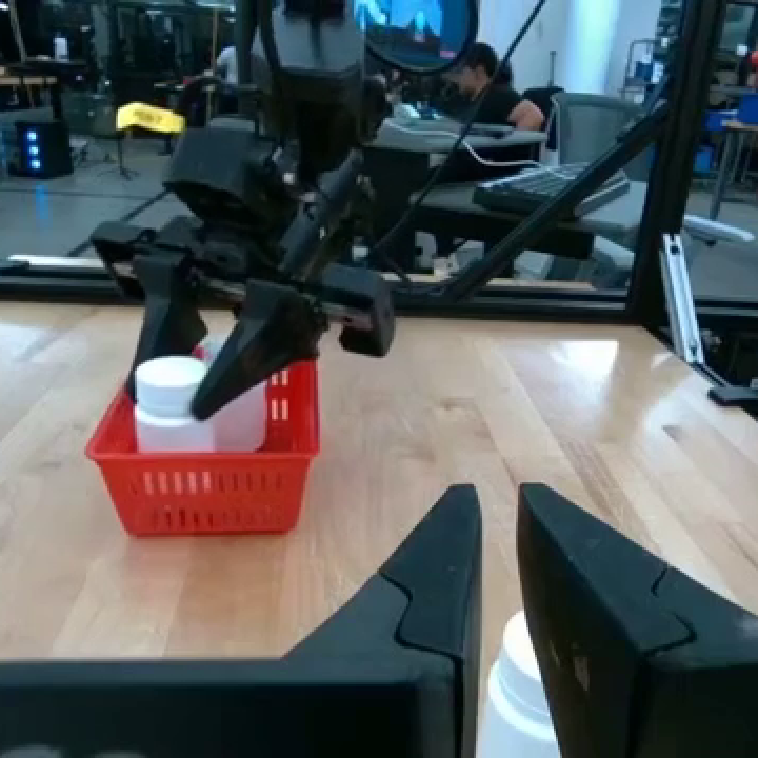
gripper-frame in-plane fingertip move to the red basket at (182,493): 138 millimetres left, 116 millimetres down
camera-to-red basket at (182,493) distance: 350 millimetres
